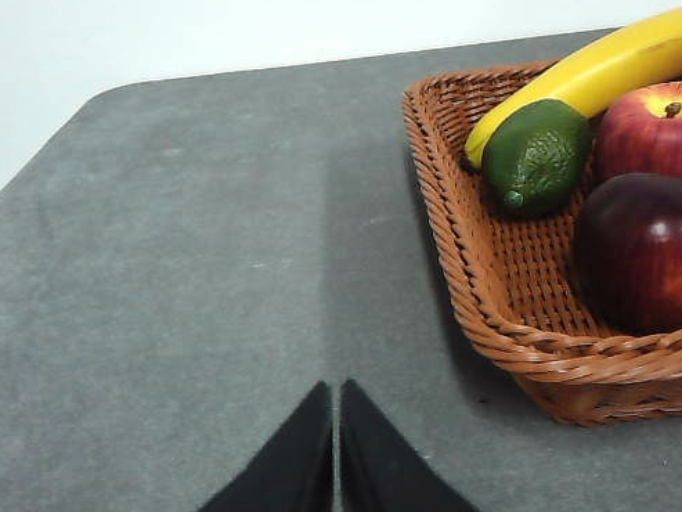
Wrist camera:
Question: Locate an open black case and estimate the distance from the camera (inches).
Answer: no open black case in view

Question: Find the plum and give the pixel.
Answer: (x=648, y=252)

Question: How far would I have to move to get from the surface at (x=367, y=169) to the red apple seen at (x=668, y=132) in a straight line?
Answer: 8.4 in

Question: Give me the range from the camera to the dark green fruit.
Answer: 13.3 in

